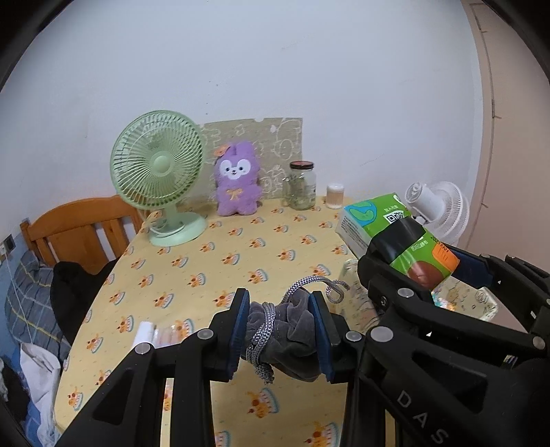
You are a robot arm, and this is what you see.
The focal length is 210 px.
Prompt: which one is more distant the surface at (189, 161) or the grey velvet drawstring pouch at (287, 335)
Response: The surface at (189, 161).

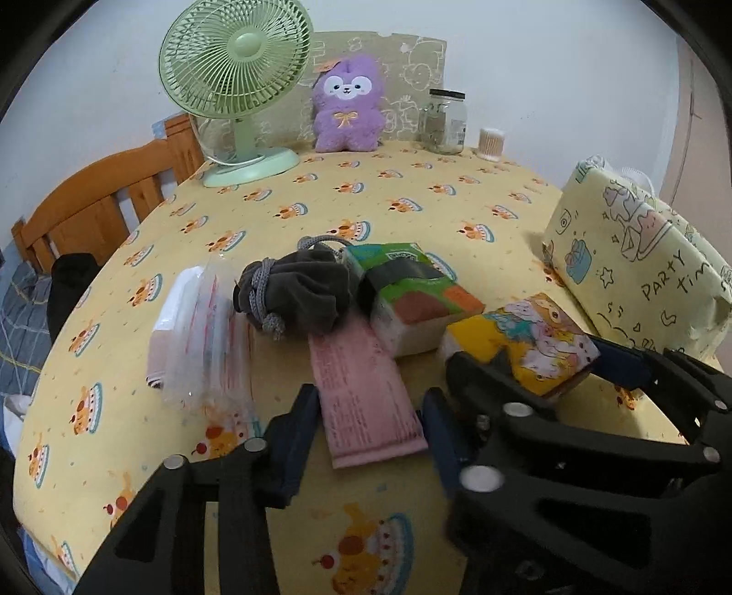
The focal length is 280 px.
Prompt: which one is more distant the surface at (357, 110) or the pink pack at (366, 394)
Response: The surface at (357, 110).

